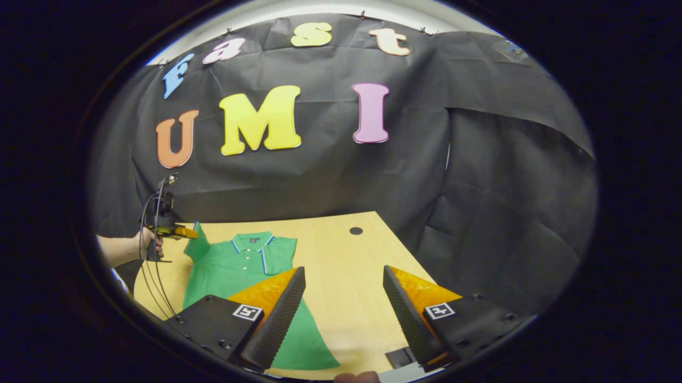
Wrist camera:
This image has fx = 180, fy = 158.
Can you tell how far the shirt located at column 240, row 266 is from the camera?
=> Roughly 45 cm.
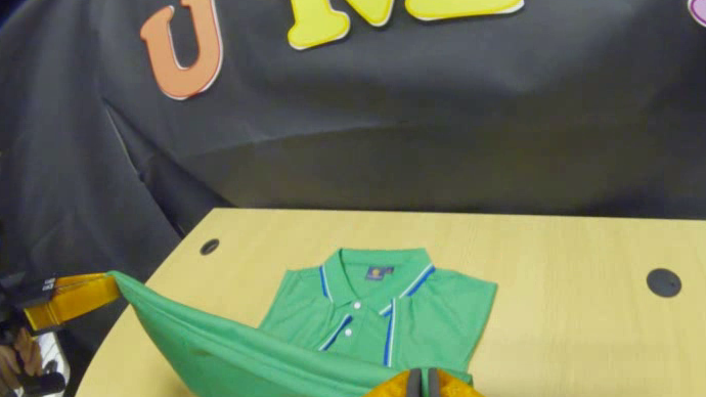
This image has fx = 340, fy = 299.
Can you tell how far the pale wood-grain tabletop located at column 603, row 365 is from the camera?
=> Roughly 23 cm.
